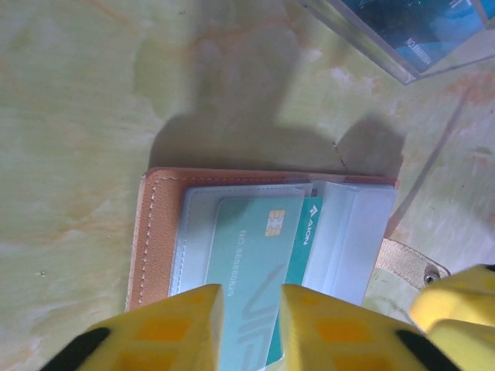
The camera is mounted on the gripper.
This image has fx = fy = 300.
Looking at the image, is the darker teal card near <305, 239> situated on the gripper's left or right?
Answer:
right
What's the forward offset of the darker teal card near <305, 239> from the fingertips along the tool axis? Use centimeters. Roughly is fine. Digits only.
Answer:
4
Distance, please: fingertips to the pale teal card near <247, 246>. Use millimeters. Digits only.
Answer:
19
